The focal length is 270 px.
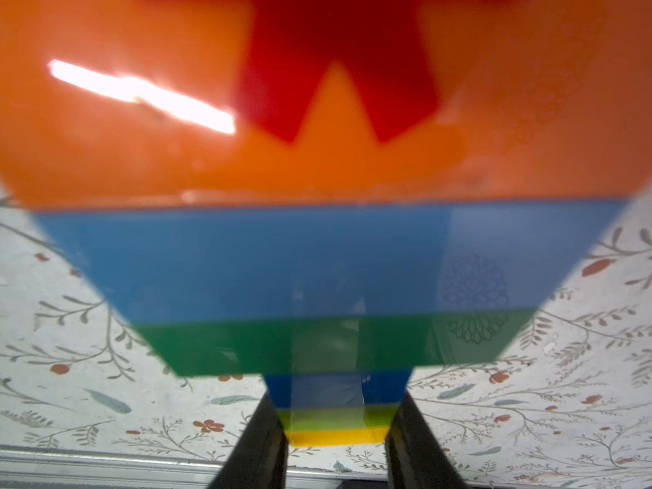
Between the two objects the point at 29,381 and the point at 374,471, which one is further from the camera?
the point at 374,471

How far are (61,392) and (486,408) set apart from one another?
0.825 feet

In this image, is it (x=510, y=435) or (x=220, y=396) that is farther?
(x=510, y=435)

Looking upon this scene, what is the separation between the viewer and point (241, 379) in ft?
0.497

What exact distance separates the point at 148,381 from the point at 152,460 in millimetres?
109

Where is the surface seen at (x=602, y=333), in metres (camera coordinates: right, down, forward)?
(0.143, 0.043, 0.136)

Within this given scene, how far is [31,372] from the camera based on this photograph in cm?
14.3

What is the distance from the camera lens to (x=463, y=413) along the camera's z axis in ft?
0.598

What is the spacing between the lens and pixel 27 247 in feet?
0.328

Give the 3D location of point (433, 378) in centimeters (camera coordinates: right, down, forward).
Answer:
(6.2, 7.2, 15.6)

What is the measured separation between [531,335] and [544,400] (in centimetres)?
7.6

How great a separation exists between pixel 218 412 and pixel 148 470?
111mm

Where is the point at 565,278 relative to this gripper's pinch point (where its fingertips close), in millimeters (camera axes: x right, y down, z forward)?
(98, -35, 17)

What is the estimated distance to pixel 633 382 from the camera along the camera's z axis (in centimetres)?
16.5

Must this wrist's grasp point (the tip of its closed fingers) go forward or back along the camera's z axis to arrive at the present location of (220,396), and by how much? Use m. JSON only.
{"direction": "forward", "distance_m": 0.065}

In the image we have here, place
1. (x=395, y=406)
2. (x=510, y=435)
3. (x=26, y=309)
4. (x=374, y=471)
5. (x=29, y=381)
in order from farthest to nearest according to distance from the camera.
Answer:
(x=374, y=471)
(x=510, y=435)
(x=29, y=381)
(x=26, y=309)
(x=395, y=406)

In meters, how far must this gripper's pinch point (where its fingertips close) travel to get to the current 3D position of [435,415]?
0.126

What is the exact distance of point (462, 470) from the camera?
250 millimetres

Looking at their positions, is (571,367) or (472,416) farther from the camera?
(472,416)

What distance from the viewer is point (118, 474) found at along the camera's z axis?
22.4cm

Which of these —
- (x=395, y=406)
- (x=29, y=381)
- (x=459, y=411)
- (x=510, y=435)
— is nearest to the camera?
(x=395, y=406)

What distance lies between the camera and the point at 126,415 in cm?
17.1

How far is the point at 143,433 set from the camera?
0.186 m

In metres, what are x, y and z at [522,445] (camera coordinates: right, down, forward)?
(0.160, 0.152, 0.218)

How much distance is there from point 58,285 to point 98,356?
0.147ft

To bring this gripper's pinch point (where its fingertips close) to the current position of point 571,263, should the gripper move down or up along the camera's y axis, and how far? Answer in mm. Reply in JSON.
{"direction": "up", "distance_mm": 42}

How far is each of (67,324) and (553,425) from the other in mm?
304
